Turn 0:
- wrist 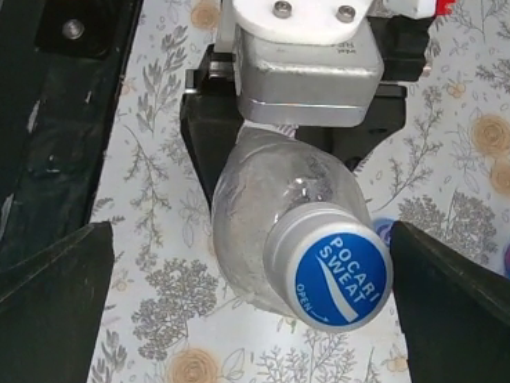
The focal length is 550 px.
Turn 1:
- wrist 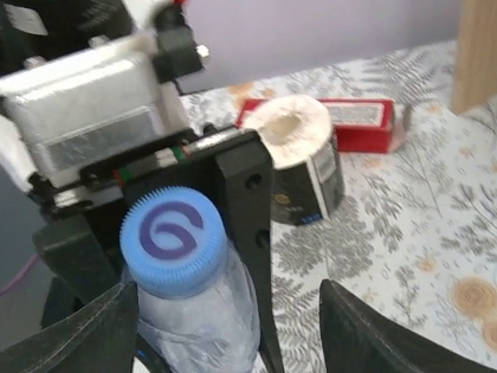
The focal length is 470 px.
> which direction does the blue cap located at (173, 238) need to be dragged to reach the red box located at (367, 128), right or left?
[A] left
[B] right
B
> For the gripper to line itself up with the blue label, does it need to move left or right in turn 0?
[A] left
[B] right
B
